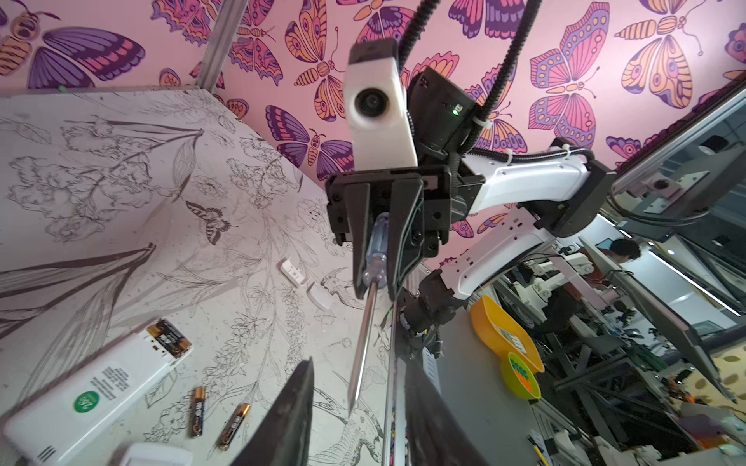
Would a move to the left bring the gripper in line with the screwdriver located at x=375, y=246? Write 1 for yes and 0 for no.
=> 0
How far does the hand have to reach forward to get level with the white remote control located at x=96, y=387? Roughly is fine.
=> About 9 cm
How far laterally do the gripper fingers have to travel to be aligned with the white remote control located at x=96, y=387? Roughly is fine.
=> Left 23 cm
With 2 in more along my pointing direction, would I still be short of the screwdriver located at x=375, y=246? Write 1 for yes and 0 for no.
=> 1
